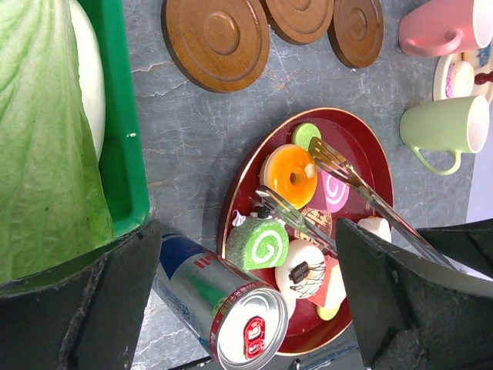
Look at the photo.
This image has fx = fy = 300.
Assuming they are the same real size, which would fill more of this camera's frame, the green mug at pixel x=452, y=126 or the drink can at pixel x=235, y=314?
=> The drink can
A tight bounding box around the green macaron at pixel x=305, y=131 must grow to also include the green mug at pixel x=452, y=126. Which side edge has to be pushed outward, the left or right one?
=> Right
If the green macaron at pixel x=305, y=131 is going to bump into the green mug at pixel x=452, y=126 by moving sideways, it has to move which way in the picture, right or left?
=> Right
